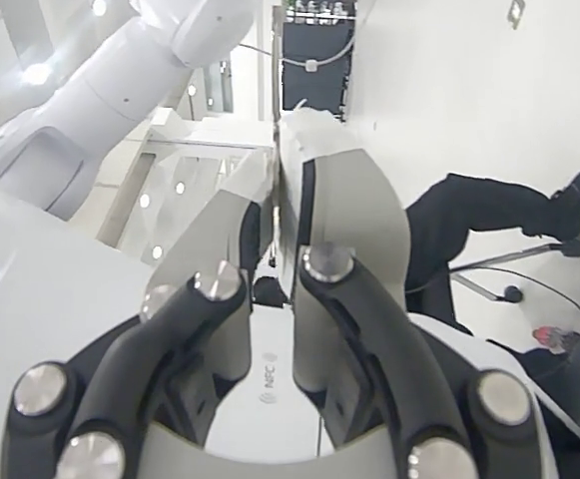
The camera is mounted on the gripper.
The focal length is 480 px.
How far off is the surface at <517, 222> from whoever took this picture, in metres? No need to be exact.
~1.4 meters
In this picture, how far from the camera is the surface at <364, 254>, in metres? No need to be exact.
~0.1 meters
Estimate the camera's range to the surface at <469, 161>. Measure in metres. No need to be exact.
~2.5 meters
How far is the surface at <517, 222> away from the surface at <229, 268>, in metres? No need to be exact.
~1.4 meters
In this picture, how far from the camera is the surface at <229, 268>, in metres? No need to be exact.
~0.1 meters
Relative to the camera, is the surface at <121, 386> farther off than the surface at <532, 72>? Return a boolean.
False
